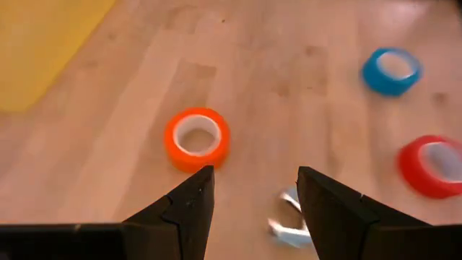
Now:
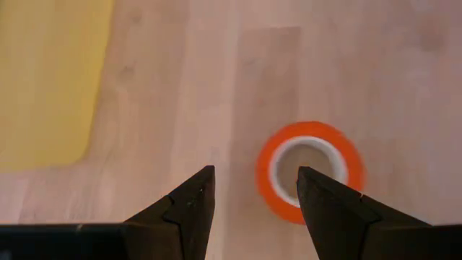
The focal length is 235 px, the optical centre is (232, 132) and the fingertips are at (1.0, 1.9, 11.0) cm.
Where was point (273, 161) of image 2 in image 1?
[178, 125]
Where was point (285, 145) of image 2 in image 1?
[188, 120]
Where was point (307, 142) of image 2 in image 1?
[201, 118]
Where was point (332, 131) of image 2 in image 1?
[217, 115]
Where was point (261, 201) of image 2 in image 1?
[163, 148]
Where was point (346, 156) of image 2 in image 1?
[222, 129]
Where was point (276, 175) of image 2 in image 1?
[177, 133]
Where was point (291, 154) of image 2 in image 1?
[189, 123]
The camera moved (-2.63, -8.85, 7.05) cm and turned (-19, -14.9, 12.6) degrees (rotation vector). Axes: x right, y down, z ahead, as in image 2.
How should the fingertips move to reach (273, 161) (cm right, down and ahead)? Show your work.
Match in image 1: (178, 125)
Lens distortion: small
With the camera's turn undone = (178, 125) rotated by (19, 14.9, -12.6) degrees = (230, 51)
Parallax in y = 51 - 161 = -110 px
Pixels from centre = 51 - 132 = -81 px
Depth = (focal length * move down - pixels from centre * move ahead) / parallax = (235 * (-8.85) - (-81) * 7.05) / (-110) = (-2079.75 - (-571.05)) / (-110) = -1508.7 / (-110) = 13.7 cm
Right of the camera = (x - centre x) * depth / focal length = (273 - 232) * 13.7 / 235 = 2.4 cm
Down from the camera = (y - centre y) * depth / focal length = (161 - 132) * 13.7 / 235 = 1.7 cm
Offset = (right, down, depth) - fingertips = (2.4, 1.7, 13.7) - (1.0, 1.9, 11.0) = (1.4, -0.2, 2.7) cm
Between the fingers? no
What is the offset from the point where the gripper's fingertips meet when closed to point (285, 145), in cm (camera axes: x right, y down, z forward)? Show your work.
Match in image 1: (188, 120)
Lens distortion: small
With the camera's turn undone = (188, 120) rotated by (19, 14.9, -12.6) degrees = (238, 42)
Parallax in y = 42 - 145 = -103 px
Pixels from centre = 42 - 132 = -90 px
Depth = (focal length * move down - pixels from centre * move ahead) / parallax = (235 * (-8.85) - (-90) * 7.05) / (-103) = (-2079.75 - (-634.5)) / (-103) = -1445.25 / (-103) = 14.0 cm
Right of the camera = (x - centre x) * depth / focal length = (285 - 232) * 14.0 / 235 = 3.2 cm
Down from the camera = (y - centre y) * depth / focal length = (145 - 132) * 14.0 / 235 = 0.8 cm
Offset = (right, down, depth) - fingertips = (3.2, 0.8, 14.0) - (1.0, 1.9, 11.0) = (2.2, -1.1, 3.0) cm
Between the fingers? no
